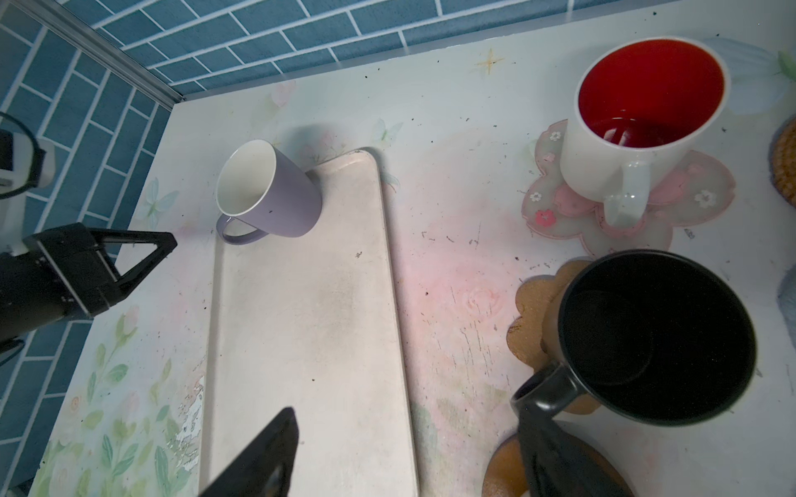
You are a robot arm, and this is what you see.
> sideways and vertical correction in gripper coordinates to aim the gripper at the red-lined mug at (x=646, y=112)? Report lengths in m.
right 0.21 m, up 0.09 m
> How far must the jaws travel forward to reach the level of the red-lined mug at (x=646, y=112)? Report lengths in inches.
approximately 8 in
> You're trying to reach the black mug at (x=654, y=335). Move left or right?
right
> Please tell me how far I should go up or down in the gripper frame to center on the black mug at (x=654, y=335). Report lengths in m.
down 0.06 m
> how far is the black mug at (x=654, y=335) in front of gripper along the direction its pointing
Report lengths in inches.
approximately 4 in
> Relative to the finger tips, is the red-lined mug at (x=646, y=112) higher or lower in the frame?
higher
